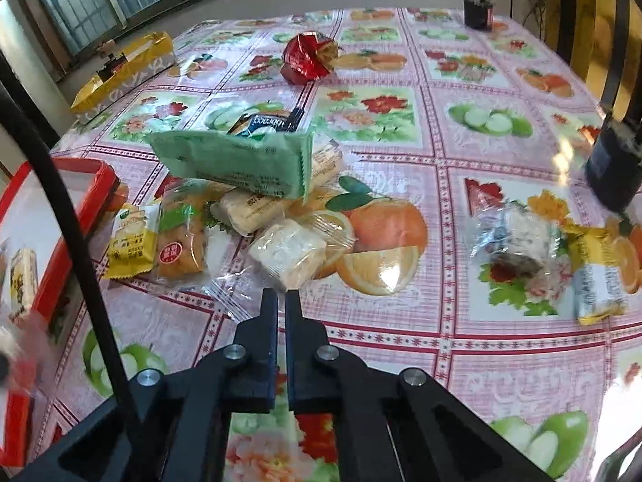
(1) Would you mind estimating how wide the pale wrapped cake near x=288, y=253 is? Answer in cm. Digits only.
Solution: 3.7
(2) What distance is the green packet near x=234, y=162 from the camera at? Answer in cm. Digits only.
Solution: 16.1
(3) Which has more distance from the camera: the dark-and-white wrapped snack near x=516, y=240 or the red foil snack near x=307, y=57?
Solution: red foil snack
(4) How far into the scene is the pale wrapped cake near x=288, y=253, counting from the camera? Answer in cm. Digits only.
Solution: 14.6
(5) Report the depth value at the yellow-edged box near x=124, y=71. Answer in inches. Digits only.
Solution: 12.4
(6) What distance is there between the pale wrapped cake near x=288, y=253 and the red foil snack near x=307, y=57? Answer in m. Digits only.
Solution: 0.216
